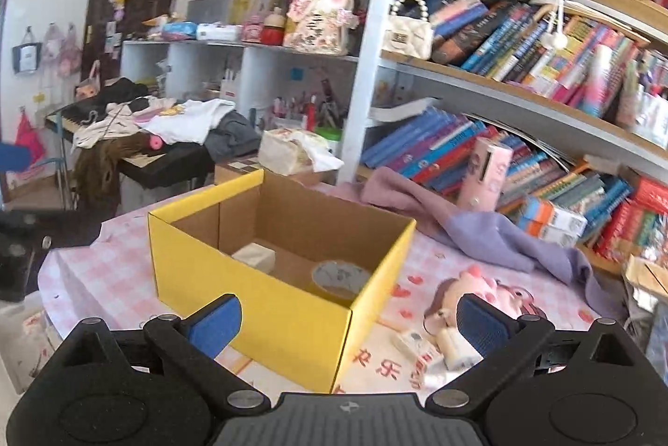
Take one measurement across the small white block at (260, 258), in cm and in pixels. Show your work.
True span ≈ 5.1 cm
Edges: (239, 249), (274, 264)
Apparent span = sqrt((274 - 239)^2 + (264 - 249)^2) = 38 px
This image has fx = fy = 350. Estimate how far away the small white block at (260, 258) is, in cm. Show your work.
Depth = focal length * true span / apparent span = 350 * 5.1 / 38 = 47.0 cm
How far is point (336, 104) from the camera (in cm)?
102.8
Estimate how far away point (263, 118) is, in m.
1.04
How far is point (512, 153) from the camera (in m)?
0.70
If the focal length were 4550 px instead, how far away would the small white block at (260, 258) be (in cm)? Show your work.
Depth = focal length * true span / apparent span = 4550 * 5.1 / 38 = 610.7 cm
